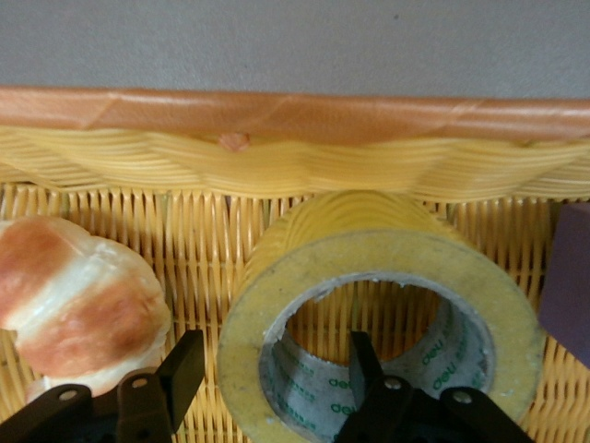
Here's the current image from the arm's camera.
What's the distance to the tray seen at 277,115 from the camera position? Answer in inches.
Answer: 3.8 inches
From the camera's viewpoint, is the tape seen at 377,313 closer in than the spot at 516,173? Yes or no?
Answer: no
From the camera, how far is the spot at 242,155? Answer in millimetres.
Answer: 116 millimetres
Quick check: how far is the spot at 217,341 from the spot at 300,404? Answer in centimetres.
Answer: 5.6 centimetres
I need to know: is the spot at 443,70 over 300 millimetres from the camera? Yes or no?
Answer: no
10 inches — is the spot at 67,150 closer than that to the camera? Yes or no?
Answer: yes
